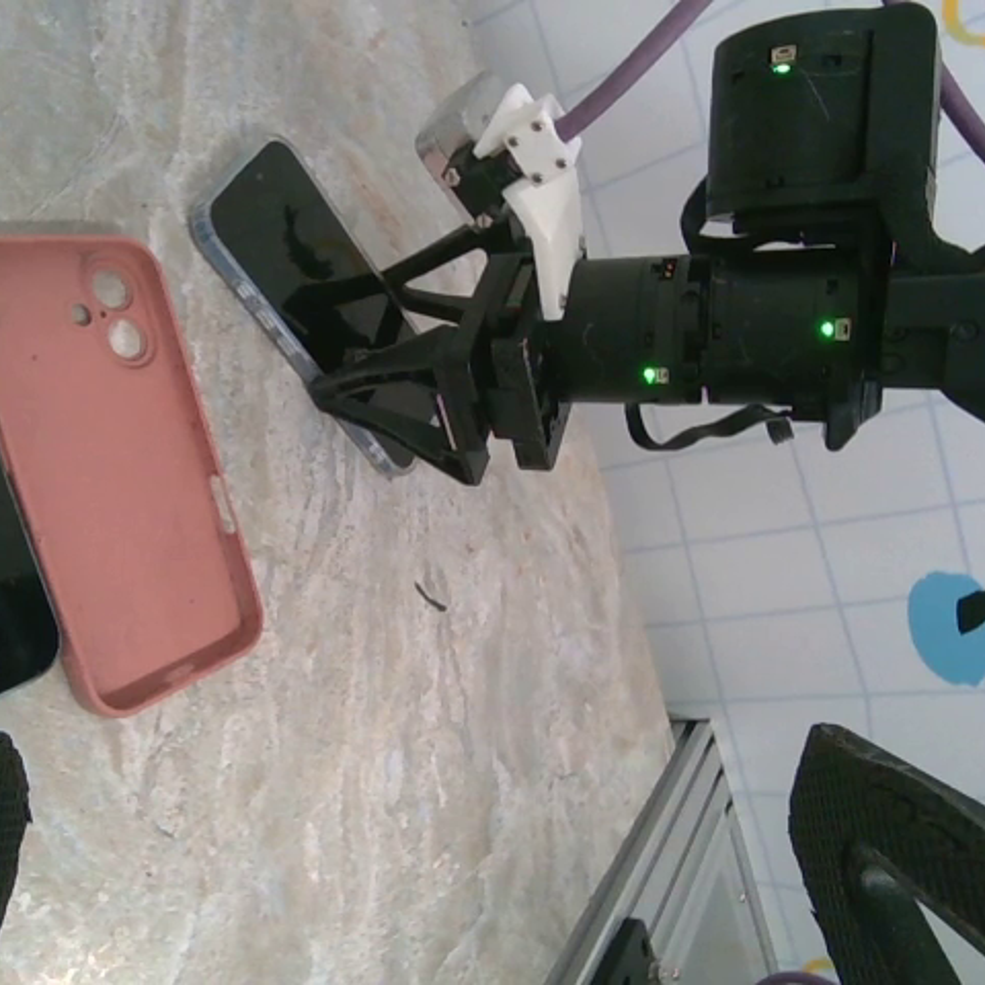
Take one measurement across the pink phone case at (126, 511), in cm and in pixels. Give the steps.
Physical span ≈ 15.1 cm
Edges: (39, 236), (182, 686)
Span in the image = √((182 - 39)² + (686 - 236)²) = 472 px
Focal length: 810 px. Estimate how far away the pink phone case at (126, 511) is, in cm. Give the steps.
Depth = focal length · physical span / span in the image = 810 · 15.1 / 472 = 25.9 cm
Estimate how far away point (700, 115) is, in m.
0.545
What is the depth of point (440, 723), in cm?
37.9
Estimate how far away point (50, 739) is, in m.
0.233
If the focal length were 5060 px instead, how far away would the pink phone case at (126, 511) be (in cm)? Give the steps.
Depth = focal length · physical span / span in the image = 5060 · 15.1 / 472 = 161.9 cm
